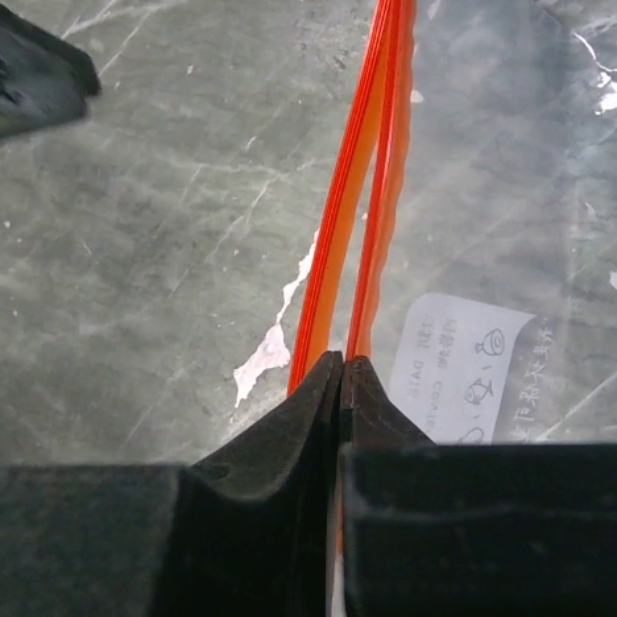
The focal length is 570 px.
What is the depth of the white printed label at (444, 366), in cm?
23.3
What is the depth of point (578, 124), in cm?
22.6
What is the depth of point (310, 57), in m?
0.251
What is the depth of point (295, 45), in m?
0.252
